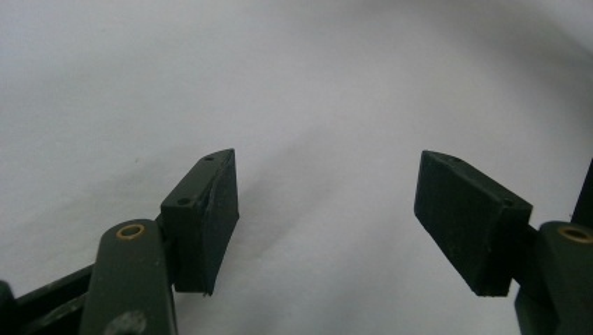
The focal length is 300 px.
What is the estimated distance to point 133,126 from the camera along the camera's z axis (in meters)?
0.127

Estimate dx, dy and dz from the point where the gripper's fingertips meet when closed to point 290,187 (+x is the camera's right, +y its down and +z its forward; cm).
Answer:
(-1.3, 0.7, 2.9)

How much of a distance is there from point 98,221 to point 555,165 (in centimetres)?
27.6

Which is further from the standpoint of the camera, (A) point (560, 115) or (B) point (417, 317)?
(A) point (560, 115)

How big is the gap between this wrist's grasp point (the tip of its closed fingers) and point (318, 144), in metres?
0.045

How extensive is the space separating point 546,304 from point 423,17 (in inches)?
8.77

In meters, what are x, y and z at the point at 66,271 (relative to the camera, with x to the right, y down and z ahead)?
(-0.078, 0.035, 0.102)

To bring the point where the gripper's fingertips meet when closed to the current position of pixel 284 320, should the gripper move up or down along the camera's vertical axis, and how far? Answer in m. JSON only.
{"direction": "down", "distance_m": 0.058}

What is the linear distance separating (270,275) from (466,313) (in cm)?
9.9

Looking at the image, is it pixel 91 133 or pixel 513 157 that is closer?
pixel 91 133

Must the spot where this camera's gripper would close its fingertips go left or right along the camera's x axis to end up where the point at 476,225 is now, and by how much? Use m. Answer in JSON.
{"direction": "right", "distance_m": 0.035}

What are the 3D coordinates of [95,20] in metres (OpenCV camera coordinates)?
(-0.093, -0.068, 0.139)

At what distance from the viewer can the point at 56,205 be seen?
108mm

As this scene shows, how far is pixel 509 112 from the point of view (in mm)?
218

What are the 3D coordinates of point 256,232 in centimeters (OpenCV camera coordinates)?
(-1.7, 2.7, 12.8)

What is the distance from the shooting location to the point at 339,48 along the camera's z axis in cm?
18.4

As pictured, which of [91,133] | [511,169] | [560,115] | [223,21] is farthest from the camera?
[560,115]

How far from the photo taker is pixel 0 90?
0.116 m

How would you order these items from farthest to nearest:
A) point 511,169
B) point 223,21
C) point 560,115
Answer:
point 560,115 > point 511,169 > point 223,21

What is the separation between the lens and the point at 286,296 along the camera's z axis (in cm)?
12.2

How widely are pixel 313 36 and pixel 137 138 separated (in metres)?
0.115

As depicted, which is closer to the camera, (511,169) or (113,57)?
(113,57)

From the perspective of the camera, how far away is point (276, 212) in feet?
0.438

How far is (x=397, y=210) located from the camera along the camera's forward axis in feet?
0.509

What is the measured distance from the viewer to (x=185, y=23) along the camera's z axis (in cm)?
15.5

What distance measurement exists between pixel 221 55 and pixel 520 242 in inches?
5.71

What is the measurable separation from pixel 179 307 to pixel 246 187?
5.3cm
